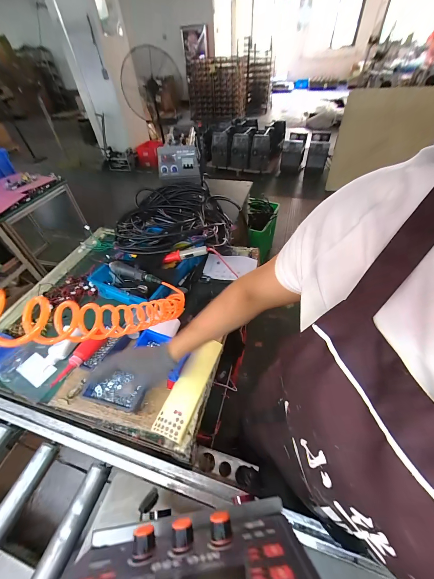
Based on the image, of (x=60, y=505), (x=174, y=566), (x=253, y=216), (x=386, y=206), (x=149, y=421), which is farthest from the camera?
(x=253, y=216)

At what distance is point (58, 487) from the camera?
1006mm

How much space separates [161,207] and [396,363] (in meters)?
1.127

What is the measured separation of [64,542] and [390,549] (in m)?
0.587

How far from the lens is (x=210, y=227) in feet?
3.177

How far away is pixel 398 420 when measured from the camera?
166mm

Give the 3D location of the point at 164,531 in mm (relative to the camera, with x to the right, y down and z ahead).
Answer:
(-64, 290, 278)

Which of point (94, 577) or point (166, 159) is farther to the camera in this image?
point (166, 159)

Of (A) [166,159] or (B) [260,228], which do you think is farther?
(B) [260,228]

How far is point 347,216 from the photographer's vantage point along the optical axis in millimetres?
207

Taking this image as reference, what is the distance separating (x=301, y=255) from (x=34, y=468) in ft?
2.421

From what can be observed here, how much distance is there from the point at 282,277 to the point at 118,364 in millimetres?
332

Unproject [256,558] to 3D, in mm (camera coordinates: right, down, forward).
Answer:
(35, 239, 206)

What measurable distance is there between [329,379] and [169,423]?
453 millimetres

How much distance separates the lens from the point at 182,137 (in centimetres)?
121.3

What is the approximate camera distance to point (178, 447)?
1.716 feet

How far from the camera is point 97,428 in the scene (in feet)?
1.853

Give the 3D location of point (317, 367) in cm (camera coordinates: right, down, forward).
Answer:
(9.6, 7.5, 22.3)

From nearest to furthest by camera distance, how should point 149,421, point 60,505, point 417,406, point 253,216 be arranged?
point 417,406
point 149,421
point 60,505
point 253,216

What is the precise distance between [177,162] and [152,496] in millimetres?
1179

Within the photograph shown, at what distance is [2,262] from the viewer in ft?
5.091

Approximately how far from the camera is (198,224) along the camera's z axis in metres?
0.999

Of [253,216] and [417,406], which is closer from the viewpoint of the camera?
[417,406]
